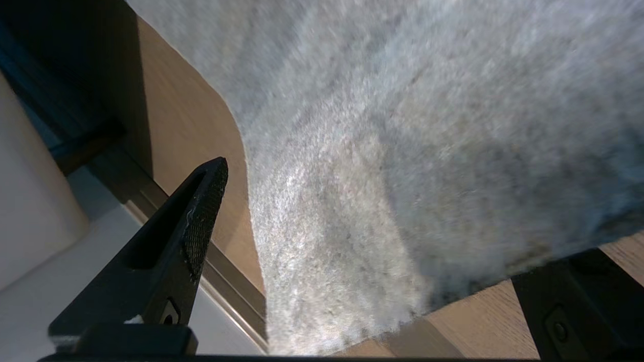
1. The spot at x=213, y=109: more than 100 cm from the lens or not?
No
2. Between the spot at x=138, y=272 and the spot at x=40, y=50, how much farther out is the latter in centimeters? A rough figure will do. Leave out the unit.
58
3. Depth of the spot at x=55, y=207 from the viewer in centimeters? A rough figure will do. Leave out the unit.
47
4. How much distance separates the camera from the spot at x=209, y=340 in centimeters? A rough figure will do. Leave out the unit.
58
